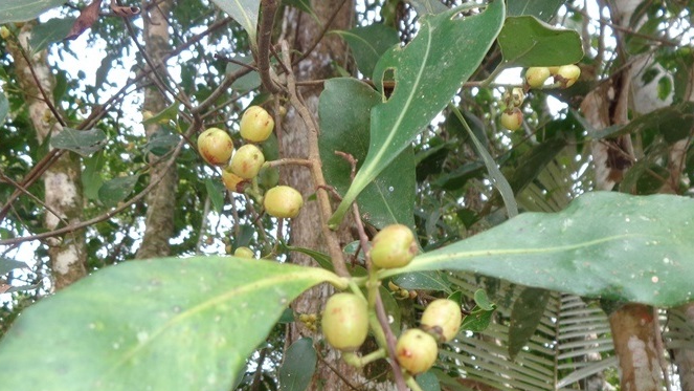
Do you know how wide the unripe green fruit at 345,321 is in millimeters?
11

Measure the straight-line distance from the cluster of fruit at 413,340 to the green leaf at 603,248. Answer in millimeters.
66

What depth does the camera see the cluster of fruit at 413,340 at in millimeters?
203

